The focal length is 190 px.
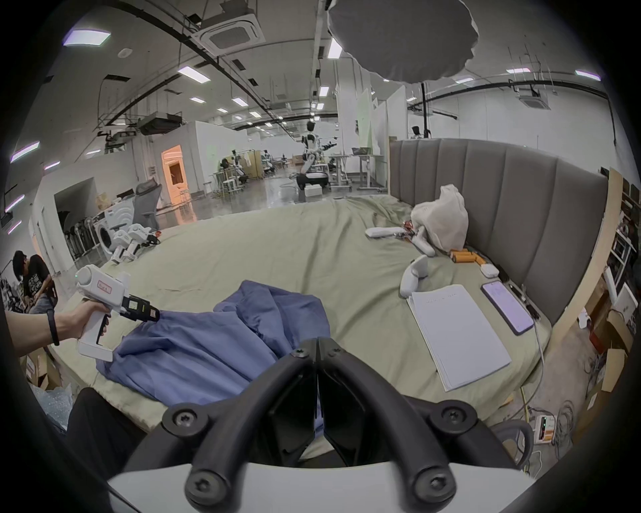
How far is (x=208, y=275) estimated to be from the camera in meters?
0.507

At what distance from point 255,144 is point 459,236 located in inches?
301.94

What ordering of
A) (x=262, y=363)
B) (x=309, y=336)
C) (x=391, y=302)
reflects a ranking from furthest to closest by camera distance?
(x=391, y=302)
(x=309, y=336)
(x=262, y=363)

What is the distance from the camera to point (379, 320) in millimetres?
329

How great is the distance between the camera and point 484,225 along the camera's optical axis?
427 mm

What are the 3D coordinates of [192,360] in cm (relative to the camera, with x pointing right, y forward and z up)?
(-21.0, 23.3, -16.9)

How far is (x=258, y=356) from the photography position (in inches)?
9.72

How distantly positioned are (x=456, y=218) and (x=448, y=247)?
3.48 inches

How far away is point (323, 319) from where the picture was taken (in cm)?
32.0

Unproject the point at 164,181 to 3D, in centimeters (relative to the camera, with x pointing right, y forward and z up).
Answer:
(-586.6, 513.8, 282.0)

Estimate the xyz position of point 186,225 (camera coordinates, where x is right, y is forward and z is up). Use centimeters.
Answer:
(-89.2, 105.1, 20.6)

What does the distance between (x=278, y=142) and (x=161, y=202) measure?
16.701 feet

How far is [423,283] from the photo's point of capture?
1.312ft

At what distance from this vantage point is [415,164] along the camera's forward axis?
75.3cm

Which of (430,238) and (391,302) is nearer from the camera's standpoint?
(391,302)

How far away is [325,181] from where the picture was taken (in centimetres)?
384.5

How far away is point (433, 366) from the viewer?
0.747ft

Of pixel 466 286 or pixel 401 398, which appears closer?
pixel 401 398

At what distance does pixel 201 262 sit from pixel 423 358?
26.99 inches

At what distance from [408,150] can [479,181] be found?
470 millimetres

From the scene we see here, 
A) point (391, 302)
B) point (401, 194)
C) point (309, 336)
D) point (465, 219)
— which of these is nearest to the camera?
point (309, 336)

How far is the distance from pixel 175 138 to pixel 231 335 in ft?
26.919

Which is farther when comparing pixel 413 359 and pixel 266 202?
pixel 266 202
